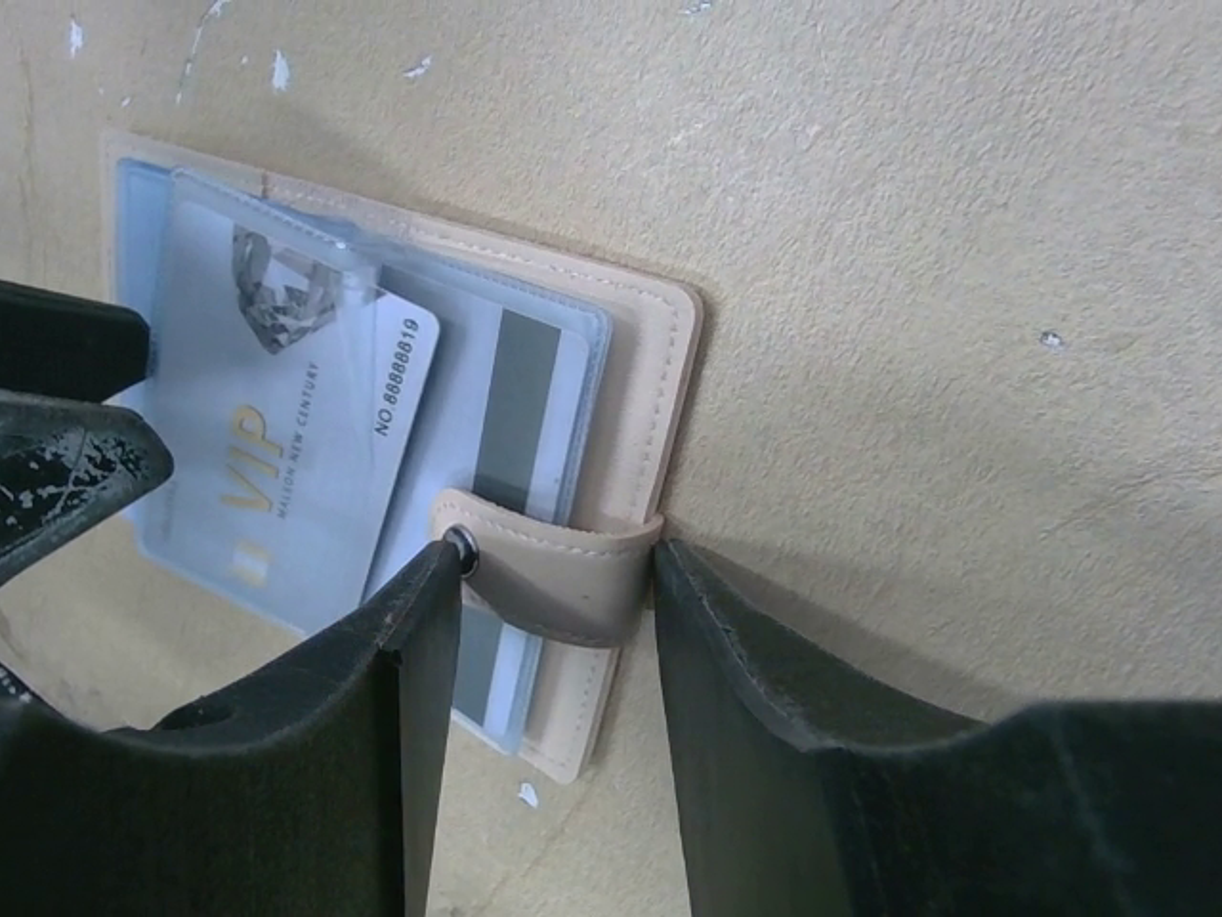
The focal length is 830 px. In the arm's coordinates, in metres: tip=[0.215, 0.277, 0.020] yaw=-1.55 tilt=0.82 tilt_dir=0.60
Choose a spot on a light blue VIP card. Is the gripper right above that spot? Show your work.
Light blue VIP card: pixel (256, 459)
Spot straight below the gripper: (556, 556)
Gap right in the image ≈ -0.072 m
Gap up in the image ≈ 0.010 m
Image right, in the arm's axes = (cos(yaw), sin(yaw)) = (cos(-1.55), sin(-1.55)) = (0.021, -1.000)
Image up, in the arm's axes = (-sin(yaw), cos(yaw)) = (1.000, 0.021)
Move = gap right * image right + gap up * image up = -0.072 * (0.021, -1.000) + 0.010 * (1.000, 0.021) = (0.008, 0.072) m
Target = tip + move = (0.215, 0.277) + (0.008, 0.072) = (0.223, 0.349) m
Distance to move = sqrt(0.008^2 + 0.072^2) = 0.072 m
Lined up (within 0.02 m)? 0.072 >= 0.02, so no
